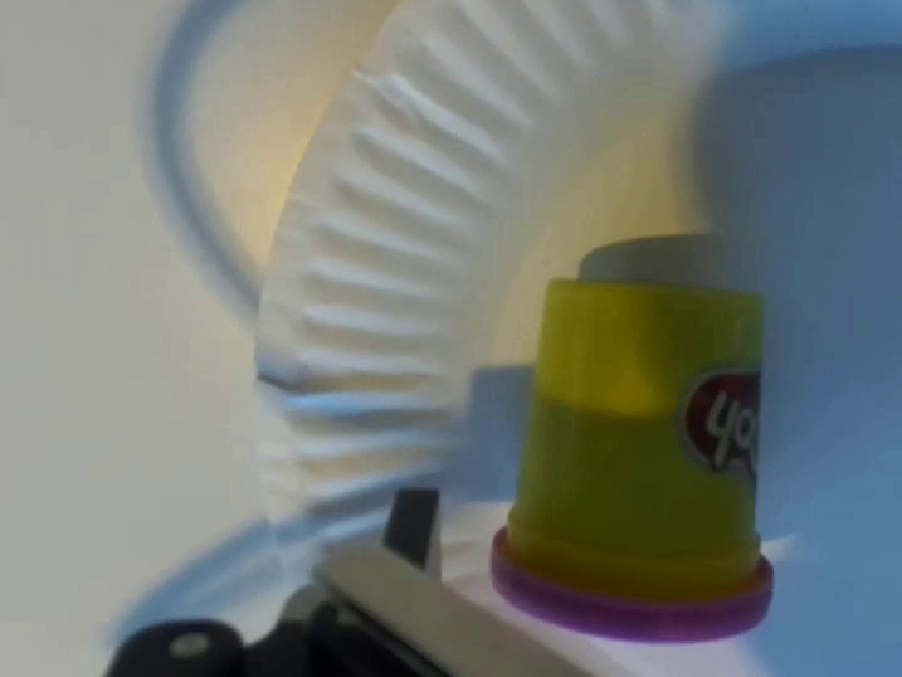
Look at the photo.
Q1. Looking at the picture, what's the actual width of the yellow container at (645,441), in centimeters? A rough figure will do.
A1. 4

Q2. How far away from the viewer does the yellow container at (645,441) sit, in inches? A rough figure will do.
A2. 5

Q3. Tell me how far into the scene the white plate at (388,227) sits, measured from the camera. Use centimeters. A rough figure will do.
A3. 17

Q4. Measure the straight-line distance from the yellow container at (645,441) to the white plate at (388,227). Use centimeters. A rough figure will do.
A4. 6

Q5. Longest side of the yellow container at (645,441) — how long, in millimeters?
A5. 54

